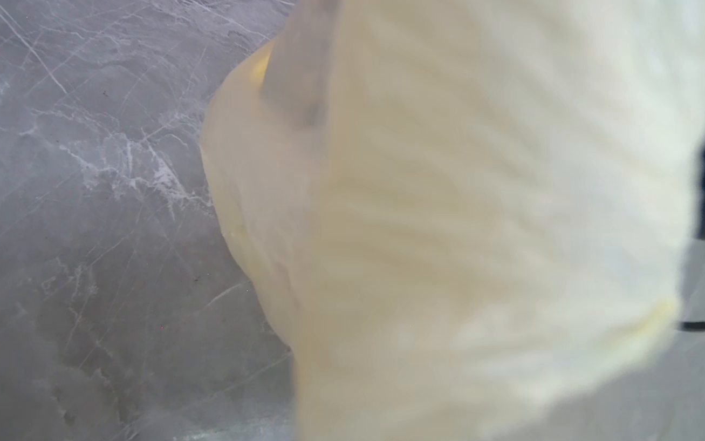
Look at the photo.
> From the camera, how far is the surface at (x=122, y=318)?
229 millimeters or so.
> Compute the depth of the surface at (x=164, y=102) in camera coordinates.
257 millimeters from the camera.
> The surface at (x=144, y=404) is how far from the camera?
Roughly 220 millimeters.
